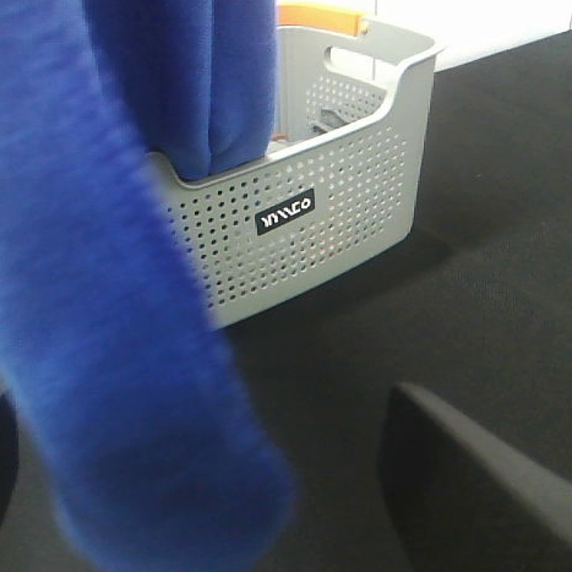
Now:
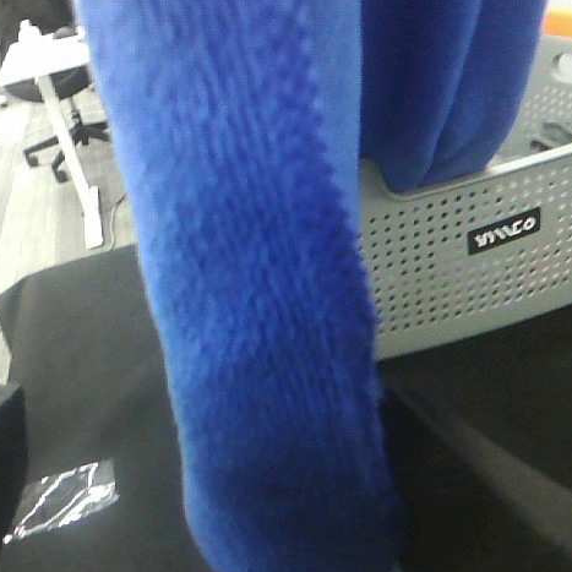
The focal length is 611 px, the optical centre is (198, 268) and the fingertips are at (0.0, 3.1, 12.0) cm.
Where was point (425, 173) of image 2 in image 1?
[209, 163]
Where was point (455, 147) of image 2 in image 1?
[227, 141]
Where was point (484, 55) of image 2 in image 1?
[229, 61]
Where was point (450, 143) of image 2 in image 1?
[221, 138]
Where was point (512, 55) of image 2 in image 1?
[255, 60]
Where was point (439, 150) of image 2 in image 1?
[213, 143]
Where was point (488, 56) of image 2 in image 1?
[233, 62]
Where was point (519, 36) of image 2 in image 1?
[257, 43]
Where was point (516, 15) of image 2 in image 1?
[248, 26]
